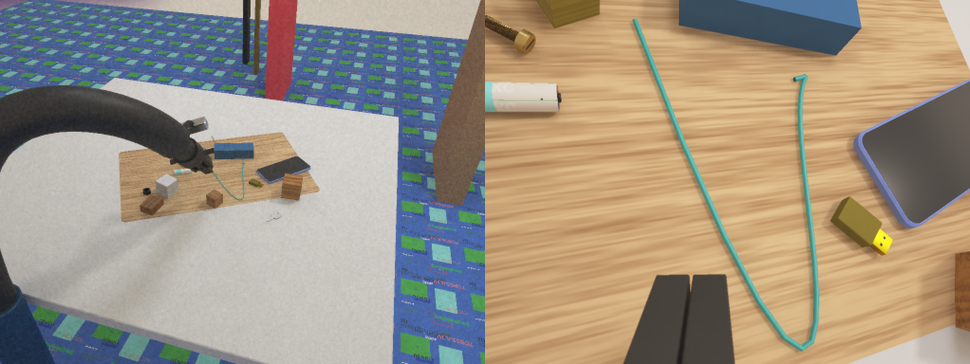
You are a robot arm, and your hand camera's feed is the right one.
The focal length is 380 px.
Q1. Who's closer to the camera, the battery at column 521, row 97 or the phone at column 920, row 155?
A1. battery

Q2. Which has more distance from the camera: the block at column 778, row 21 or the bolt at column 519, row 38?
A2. block

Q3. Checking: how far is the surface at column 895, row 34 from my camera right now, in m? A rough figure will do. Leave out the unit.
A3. 0.31

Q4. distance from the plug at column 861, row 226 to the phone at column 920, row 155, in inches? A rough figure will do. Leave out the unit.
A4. 3

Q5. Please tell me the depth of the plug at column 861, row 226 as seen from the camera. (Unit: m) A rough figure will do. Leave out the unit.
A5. 0.23

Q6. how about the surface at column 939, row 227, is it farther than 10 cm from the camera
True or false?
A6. True

